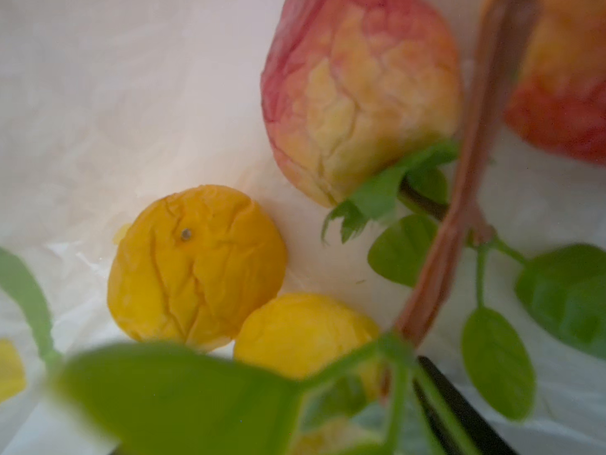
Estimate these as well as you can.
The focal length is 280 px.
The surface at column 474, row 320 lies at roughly 80 millimeters from the camera.
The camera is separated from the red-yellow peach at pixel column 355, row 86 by 56 millimeters.
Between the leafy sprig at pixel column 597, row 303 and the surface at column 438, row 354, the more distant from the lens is the surface at column 438, row 354.
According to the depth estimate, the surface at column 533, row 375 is 74 millimeters from the camera.
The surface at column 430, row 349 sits 90 millimeters from the camera.
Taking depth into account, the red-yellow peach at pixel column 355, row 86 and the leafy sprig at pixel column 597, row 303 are 74 millimeters apart.
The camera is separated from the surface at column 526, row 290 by 71 millimeters.
